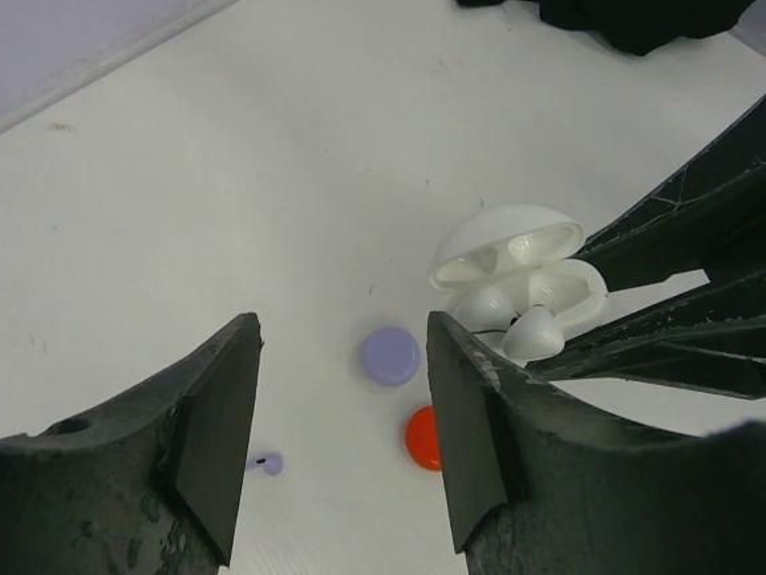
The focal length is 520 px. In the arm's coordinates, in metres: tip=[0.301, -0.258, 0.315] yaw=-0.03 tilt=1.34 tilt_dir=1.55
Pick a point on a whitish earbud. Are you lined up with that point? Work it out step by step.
Whitish earbud: pixel (534, 339)
Spot straight below the gripper: (361, 442)
Error right in the picture ≈ 0.052 m
Error up in the picture ≈ -0.007 m (as if seen from straight overhead; perspective puts the point's pixel above the landing spot)
Picture right, in the arm's axes = (cos(yaw), sin(yaw)) = (cos(-0.03), sin(-0.03)) = (1.000, -0.030)
Picture up, in the arm's axes = (-sin(yaw), cos(yaw)) = (0.030, 1.000)
Move = error right × picture right + error up × picture up = 0.052 × (1.000, -0.030) + (-0.007) × (0.030, 1.000) = (0.052, -0.009) m
New position = tip + move = (0.301, -0.258) + (0.052, -0.009) = (0.353, -0.267) m
Distance to move = √(0.052² + (-0.009)²) = 0.053 m
Lined up (within 0.02 m)? 0.053 ≥ 0.02, so no
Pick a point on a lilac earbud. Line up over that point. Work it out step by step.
Lilac earbud: pixel (271, 462)
Spot straight below the gripper: (361, 442)
Error right in the picture ≈ -0.072 m
Error up in the picture ≈ -0.015 m
Picture right, in the arm's axes = (cos(yaw), sin(yaw)) = (cos(-0.03), sin(-0.03)) = (1.000, -0.030)
Picture up, in the arm's axes = (-sin(yaw), cos(yaw)) = (0.030, 1.000)
Move = error right × picture right + error up × picture up = -0.072 × (1.000, -0.030) + (-0.015) × (0.030, 1.000) = (-0.072, -0.013) m
New position = tip + move = (0.301, -0.258) + (-0.072, -0.013) = (0.229, -0.271) m
Distance to move = √((-0.072)² + (-0.013)²) = 0.073 m
Lined up already (within 0.02 m)? 0.073 ≥ 0.02, so no
